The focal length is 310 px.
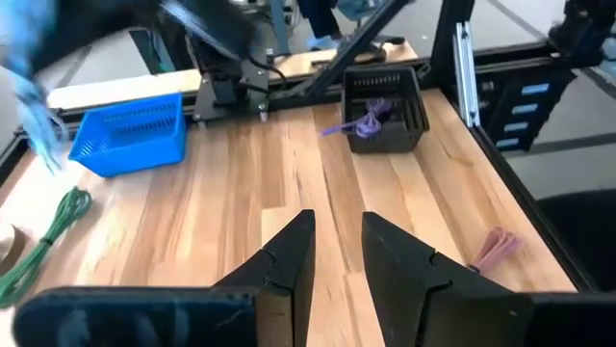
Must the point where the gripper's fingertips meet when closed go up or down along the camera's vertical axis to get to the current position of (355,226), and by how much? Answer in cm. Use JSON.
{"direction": "down", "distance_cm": 4.2}

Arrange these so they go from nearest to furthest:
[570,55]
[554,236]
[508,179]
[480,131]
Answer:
1. [554,236]
2. [508,179]
3. [480,131]
4. [570,55]

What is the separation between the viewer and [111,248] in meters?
0.394

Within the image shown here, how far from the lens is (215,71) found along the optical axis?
484 mm

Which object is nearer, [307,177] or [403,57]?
[307,177]

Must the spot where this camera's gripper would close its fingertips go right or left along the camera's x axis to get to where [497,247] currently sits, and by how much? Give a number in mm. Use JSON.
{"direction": "right", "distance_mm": 190}

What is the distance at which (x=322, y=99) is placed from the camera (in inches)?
21.42

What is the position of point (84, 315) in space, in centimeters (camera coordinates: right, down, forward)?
(-2.6, 1.6, 3.5)

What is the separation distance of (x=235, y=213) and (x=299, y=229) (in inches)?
13.30

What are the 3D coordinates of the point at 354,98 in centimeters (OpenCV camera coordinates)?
(7.5, -13.1, 52.7)

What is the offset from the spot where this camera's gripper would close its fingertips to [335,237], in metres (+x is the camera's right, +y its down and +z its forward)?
(0.020, 0.054, 0.264)

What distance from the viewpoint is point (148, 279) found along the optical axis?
0.360m

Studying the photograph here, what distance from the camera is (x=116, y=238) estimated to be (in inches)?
15.82

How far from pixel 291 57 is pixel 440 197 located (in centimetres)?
44.0

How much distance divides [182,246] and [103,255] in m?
0.101

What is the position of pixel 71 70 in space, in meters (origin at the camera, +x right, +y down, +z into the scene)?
(-1.999, -0.883, 2.586)

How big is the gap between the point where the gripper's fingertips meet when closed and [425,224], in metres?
0.297

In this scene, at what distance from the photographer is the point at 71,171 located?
49.8 cm

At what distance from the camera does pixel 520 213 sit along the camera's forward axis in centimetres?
37.1

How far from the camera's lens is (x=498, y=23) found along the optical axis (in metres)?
2.570

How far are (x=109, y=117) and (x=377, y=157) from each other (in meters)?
0.436

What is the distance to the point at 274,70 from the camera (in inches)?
21.96

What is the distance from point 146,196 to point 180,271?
0.144 meters

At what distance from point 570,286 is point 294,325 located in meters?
0.374

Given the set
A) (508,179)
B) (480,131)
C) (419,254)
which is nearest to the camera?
(419,254)

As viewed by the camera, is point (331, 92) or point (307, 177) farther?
point (331, 92)

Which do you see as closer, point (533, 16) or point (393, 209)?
point (393, 209)
